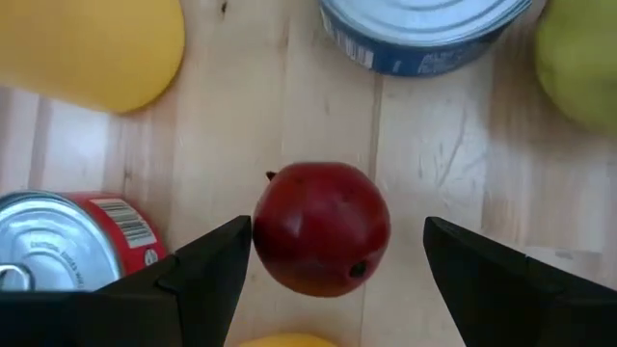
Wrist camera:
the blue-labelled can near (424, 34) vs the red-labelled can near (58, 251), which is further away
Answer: The red-labelled can.
